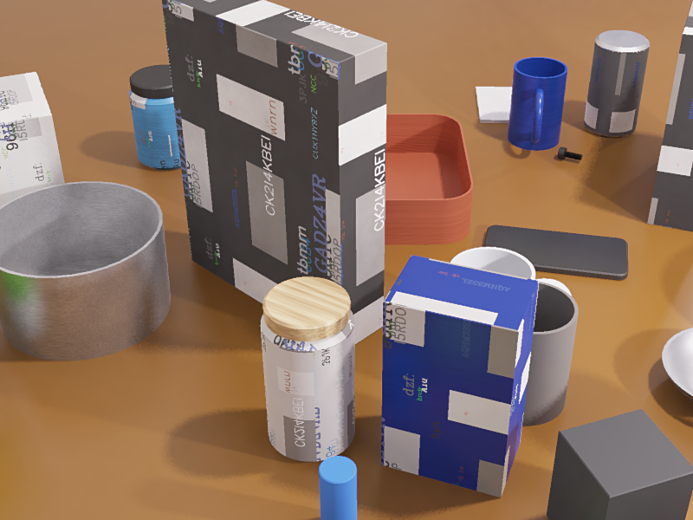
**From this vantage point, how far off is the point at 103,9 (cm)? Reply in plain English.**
It's about 169.0 centimeters away.

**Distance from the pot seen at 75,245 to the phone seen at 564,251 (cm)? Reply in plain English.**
Roughly 50.9 centimeters in a straight line.

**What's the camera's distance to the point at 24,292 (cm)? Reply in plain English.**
I'd estimate 88.0 centimeters.

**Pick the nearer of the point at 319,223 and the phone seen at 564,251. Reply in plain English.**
The point at 319,223, I think.

